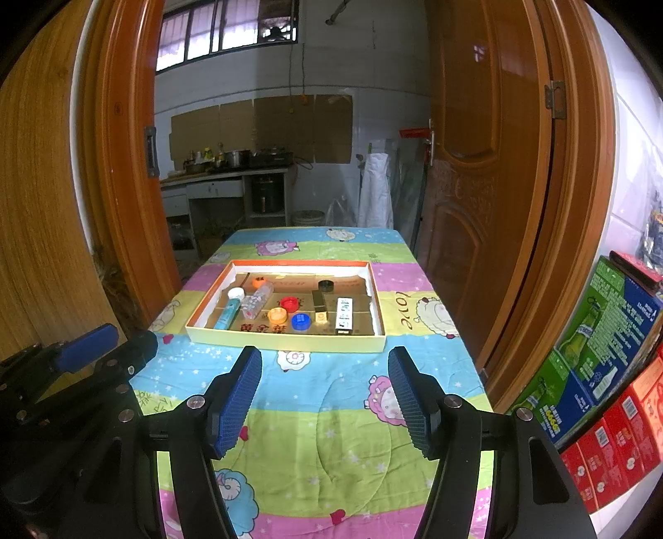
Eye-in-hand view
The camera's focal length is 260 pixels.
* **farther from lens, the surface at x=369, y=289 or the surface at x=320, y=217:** the surface at x=320, y=217
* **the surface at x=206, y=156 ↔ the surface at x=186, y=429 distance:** 100.8 inches
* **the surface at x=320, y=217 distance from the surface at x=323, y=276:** 68.0 inches
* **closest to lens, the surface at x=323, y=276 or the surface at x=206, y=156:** the surface at x=323, y=276
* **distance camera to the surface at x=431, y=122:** 40.5 inches
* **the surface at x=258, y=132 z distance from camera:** 78.3 inches
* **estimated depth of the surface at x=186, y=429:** 2.5 inches
